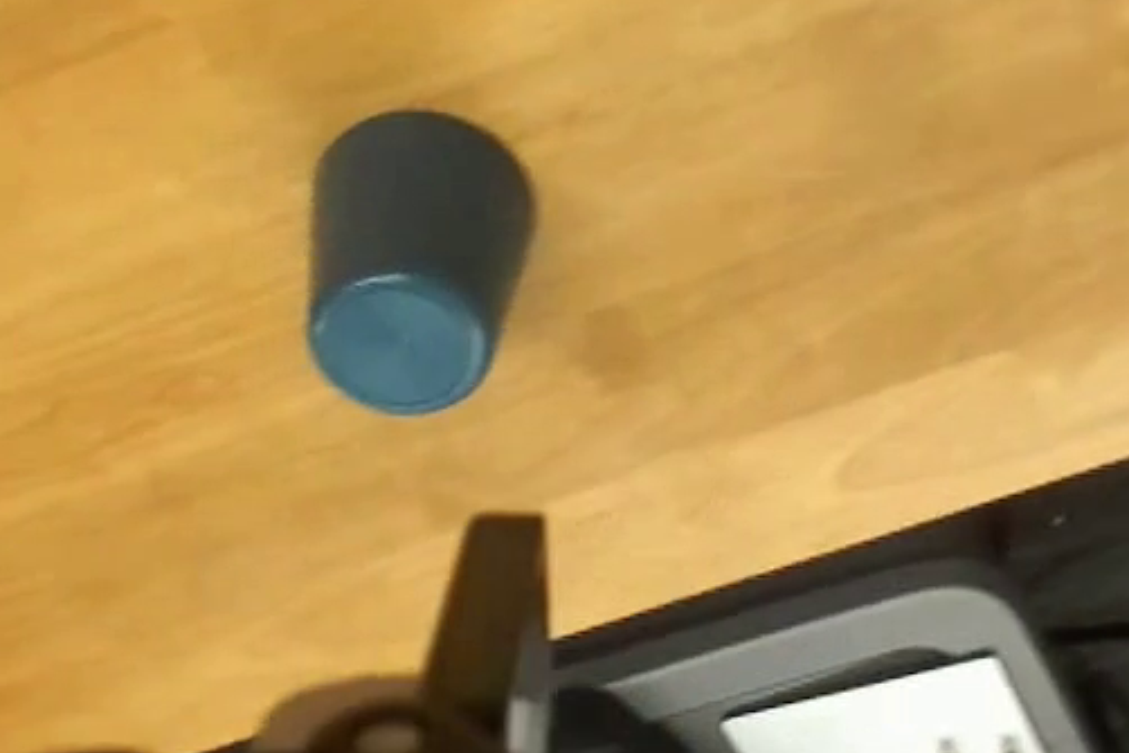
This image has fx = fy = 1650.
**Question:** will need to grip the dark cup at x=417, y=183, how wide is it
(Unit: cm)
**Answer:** 6.5 cm

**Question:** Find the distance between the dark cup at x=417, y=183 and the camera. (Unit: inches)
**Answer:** 20.6 in

